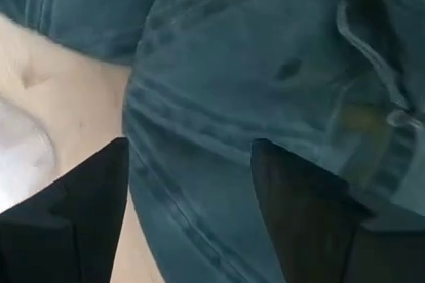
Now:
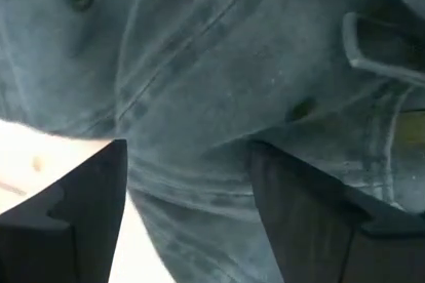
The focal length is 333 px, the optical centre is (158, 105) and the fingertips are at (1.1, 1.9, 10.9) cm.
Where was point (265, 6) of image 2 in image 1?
out of view
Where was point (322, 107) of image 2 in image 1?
[306, 72]
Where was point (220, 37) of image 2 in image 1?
out of view
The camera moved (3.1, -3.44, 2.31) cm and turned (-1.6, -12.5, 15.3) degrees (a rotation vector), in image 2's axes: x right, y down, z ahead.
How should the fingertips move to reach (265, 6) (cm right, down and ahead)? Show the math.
Match in image 1: out of view, so can't triangulate
Depth ≈ 9.0 cm
Right of the camera = (x - centre x) * depth / focal length = (265 - 158) * 9.0 / 333 = 2.9 cm
Down from the camera = (y - centre y) * depth / focal length = (6 - 105) * 9.0 / 333 = -2.7 cm
From the fingertips = (right, down, depth) - fingertips = (2.9, -2.7, 9.0) - (1.1, 1.9, 10.9) = (1.8, -4.6, -1.9) cm
Would closing now pinch that exact spot? no
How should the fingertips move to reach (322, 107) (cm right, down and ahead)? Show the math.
Match in image 1: (306, 72)
Lens distortion: small
Corrected for the turn = (306, 72) rotated by (1.6, 12.5, -15.3) degrees = (386, 4)
Disparity in y = 4 - 107 = -103 px
Pixels from centre = 4 - 105 = -101 px
Depth = (focal length * move down - pixels from centre * move ahead) / disparity = (333 * (-3.44) - (-101) * 2.31) / (-103) = (-1145.52 - (-233.31)) / (-103) = -912.21 / (-103) = 8.9 cm
Right of the camera = (x - centre x) * depth / focal length = (322 - 158) * 8.9 / 333 = 4.4 cm
Down from the camera = (y - centre y) * depth / focal length = (107 - 105) * 8.9 / 333 = 0.1 cm
From the fingertips = (right, down, depth) - fingertips = (4.4, 0.1, 8.9) - (1.1, 1.9, 10.9) = (3.3, -1.8, -2.0) cm
Would closing now pinch that exact spot? no
